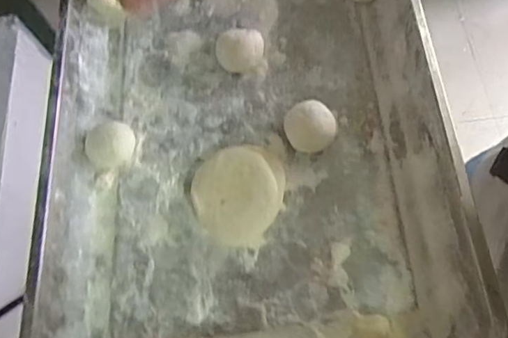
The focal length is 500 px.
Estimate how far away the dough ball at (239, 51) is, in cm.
56.2
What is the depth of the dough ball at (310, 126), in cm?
51.2
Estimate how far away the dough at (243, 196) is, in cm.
49.2
